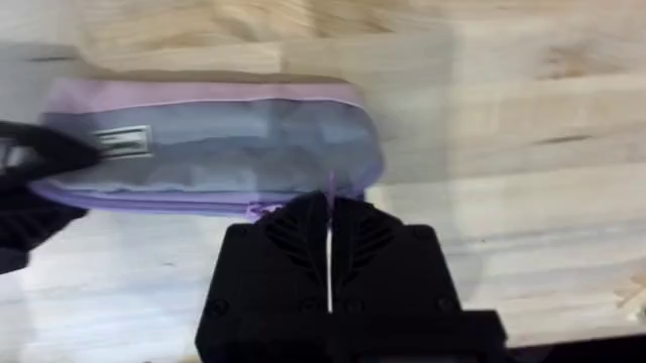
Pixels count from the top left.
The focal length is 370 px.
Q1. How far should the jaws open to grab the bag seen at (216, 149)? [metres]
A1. ~0.088 m.

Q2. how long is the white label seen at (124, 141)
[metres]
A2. ~0.030 m.

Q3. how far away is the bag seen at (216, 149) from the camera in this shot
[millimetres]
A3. ~226 mm.

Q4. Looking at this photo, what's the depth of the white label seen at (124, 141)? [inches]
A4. ~9.0 in.

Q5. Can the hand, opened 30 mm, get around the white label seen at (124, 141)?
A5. Yes.

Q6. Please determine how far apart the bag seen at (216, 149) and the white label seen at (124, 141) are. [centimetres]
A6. ~5.8 cm.

